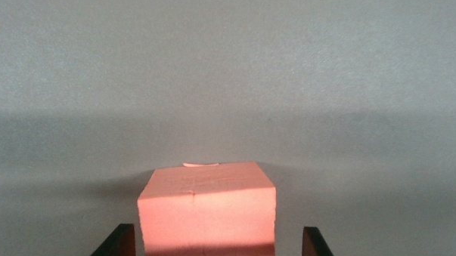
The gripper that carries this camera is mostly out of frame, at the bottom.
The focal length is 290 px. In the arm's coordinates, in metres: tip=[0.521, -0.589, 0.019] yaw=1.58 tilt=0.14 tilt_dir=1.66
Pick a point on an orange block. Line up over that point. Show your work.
Orange block: at (209, 232)
Spot straight below the gripper: (219, 243)
Gap right in the image ≈ -0.006 m
Gap up in the image ≈ 0.022 m
Image right, in the arm's axes = (cos(yaw), sin(yaw)) = (cos(1.58), sin(1.58)) = (-0.009, 1.000)
Image up, in the arm's axes = (-sin(yaw), cos(yaw)) = (-1.000, -0.009)
Move = gap right * image right + gap up * image up = -0.006 * (-0.009, 1.000) + 0.022 * (-1.000, -0.009) = (-0.022, -0.006) m
Goal = tip + move = (0.521, -0.589) + (-0.022, -0.006) = (0.499, -0.595) m
Distance to move = sqrt((-0.022)^2 + (-0.006)^2) = 0.023 m
Lined up before moving (within 0.02 m)? 0.023 >= 0.02, so no
